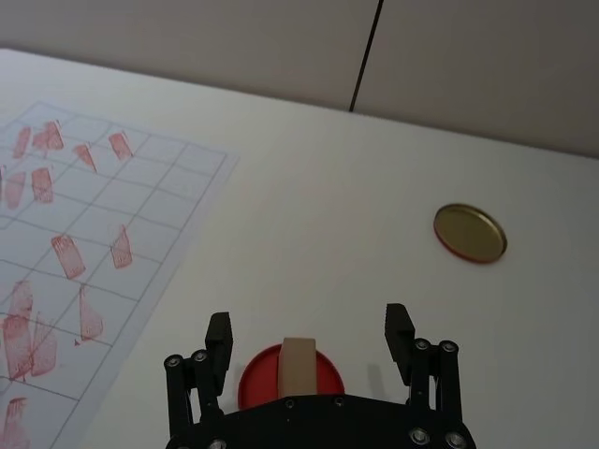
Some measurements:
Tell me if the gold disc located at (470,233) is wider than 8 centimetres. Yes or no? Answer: No.
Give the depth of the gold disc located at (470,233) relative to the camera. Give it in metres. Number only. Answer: 0.325
